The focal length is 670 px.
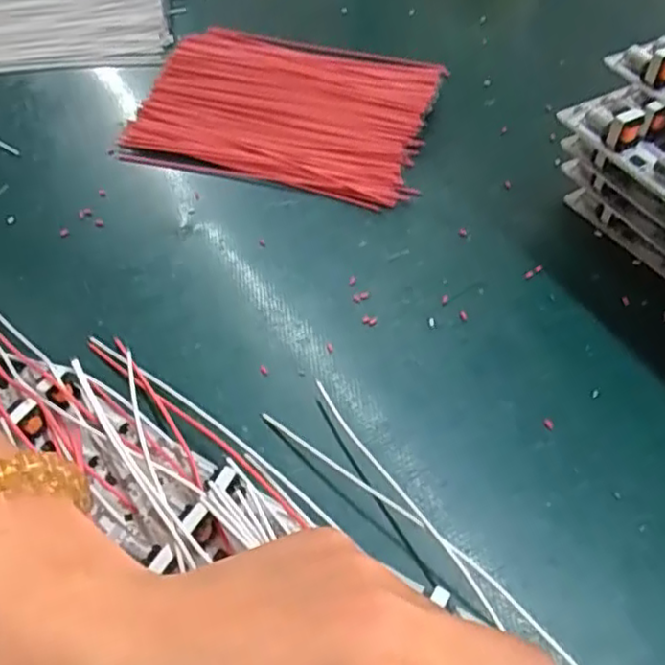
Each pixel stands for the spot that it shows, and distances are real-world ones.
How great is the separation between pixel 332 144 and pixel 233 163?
0.05 metres

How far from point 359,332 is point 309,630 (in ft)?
0.48

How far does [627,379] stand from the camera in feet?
0.82

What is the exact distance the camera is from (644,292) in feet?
0.90

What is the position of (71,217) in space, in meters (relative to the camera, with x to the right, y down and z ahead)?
(-0.119, -0.052, 0.307)

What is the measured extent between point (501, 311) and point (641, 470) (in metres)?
0.08

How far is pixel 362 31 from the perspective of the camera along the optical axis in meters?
0.47

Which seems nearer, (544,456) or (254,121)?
(544,456)

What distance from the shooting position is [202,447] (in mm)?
238

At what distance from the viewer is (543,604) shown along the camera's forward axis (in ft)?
0.66

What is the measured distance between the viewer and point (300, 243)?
297 mm

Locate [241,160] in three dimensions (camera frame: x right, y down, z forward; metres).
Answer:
(-0.045, -0.085, 0.331)

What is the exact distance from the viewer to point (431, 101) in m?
0.34

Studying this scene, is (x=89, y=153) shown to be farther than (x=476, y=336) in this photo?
Yes

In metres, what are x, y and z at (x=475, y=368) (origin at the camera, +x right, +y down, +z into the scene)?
(0.054, 0.014, 0.255)

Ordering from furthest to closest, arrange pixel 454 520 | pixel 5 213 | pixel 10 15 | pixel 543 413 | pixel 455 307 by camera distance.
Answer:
pixel 10 15 → pixel 5 213 → pixel 455 307 → pixel 543 413 → pixel 454 520

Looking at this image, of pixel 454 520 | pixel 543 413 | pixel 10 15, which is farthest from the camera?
pixel 10 15

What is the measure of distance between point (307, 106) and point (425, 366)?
0.16 meters

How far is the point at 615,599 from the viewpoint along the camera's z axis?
0.20 metres

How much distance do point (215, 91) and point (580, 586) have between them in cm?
28.3

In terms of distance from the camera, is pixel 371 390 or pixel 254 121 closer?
pixel 371 390

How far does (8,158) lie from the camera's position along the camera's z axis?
338 millimetres

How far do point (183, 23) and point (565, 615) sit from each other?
369 millimetres
